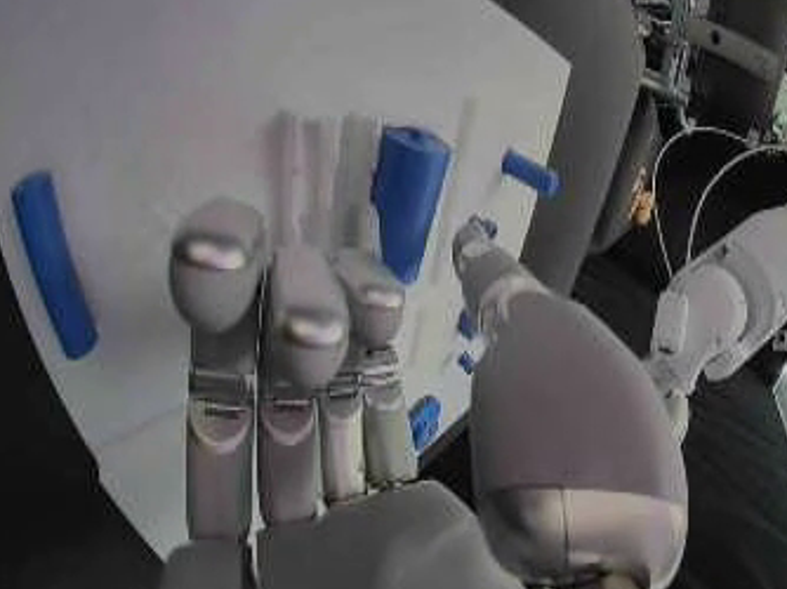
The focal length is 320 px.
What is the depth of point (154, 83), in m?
0.071
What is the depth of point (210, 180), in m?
0.098
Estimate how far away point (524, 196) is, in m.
0.281
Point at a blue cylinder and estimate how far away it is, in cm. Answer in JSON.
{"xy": [411, 161], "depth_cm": 12.6}
